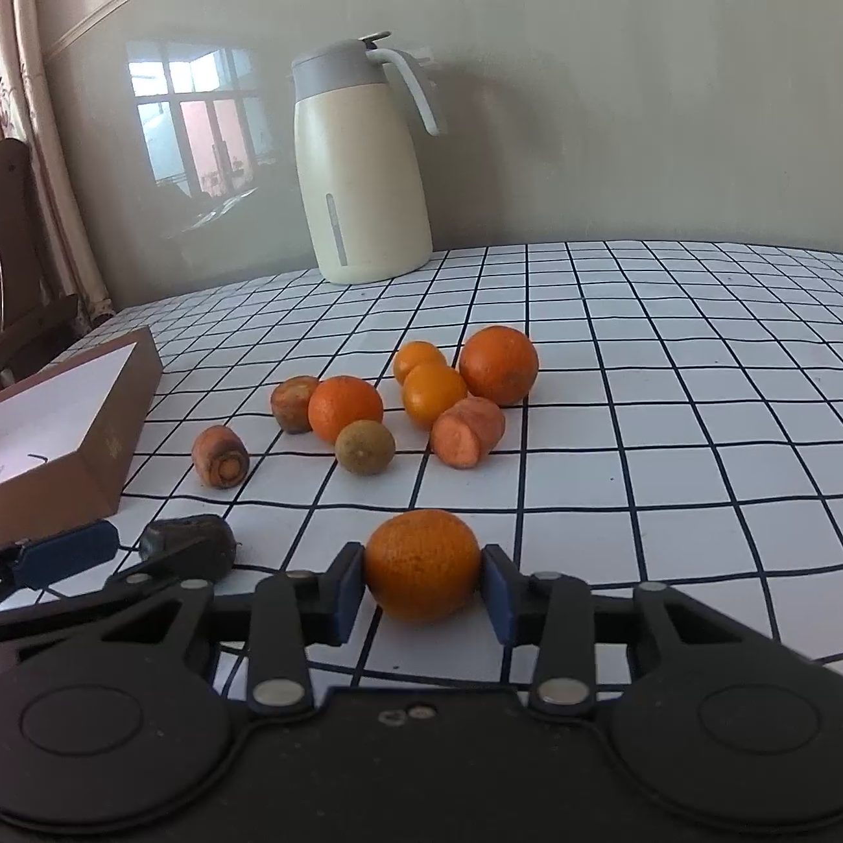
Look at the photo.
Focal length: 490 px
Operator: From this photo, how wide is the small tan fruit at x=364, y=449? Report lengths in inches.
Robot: About 1.1 in.
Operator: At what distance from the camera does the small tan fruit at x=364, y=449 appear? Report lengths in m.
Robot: Roughly 0.221 m.
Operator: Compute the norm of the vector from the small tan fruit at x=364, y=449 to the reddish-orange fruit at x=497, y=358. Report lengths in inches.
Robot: It's about 3.2 in.
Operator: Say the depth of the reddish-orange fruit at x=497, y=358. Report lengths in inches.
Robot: The camera is 9.5 in from the reddish-orange fruit at x=497, y=358.
